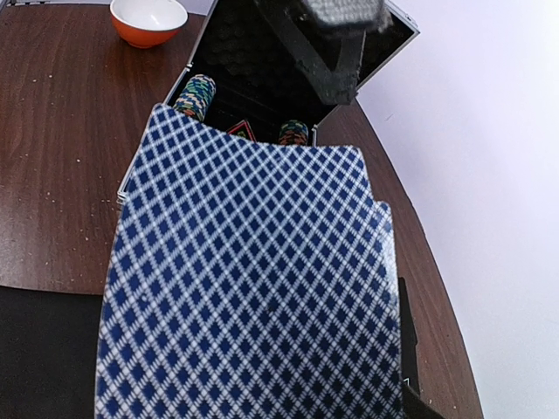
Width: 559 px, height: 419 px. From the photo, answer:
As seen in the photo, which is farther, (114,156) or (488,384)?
(488,384)

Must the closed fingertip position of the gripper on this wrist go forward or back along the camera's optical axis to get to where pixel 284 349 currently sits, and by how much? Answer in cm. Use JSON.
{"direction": "back", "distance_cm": 3.9}

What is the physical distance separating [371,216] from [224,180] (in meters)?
0.038

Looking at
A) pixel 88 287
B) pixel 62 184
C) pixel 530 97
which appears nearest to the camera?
pixel 88 287

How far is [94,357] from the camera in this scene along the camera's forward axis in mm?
189

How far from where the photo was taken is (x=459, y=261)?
47.9 centimetres

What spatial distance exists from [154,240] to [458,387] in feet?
1.910

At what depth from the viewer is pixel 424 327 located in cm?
41.6

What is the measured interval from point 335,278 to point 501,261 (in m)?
0.513

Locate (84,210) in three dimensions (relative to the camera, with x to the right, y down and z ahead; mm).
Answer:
(-192, 3, 241)

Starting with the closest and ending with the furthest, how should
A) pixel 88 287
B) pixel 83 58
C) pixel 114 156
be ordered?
pixel 88 287, pixel 114 156, pixel 83 58

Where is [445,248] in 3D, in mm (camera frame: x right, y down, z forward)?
(306, 77, 501)

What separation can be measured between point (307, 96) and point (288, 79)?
0.121 ft

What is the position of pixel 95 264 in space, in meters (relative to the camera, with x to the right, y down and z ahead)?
(-0.170, 0.052, 0.228)

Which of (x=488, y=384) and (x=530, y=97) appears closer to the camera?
(x=530, y=97)

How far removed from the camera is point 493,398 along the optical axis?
40.2cm

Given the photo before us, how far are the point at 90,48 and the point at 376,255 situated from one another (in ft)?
1.480

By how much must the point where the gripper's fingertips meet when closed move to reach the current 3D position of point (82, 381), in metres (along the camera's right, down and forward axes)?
(-0.166, 0.088, 0.082)

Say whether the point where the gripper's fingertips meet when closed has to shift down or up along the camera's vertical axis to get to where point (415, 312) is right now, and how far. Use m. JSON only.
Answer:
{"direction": "down", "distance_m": 0.111}

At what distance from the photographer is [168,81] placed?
1.191 ft

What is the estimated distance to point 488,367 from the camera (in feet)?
1.378

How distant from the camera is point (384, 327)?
0.201 ft

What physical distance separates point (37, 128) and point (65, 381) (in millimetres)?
257

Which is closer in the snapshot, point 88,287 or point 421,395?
point 88,287

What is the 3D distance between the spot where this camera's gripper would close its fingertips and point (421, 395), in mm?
404

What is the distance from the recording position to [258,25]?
0.298 metres

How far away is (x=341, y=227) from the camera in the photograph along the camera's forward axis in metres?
0.071
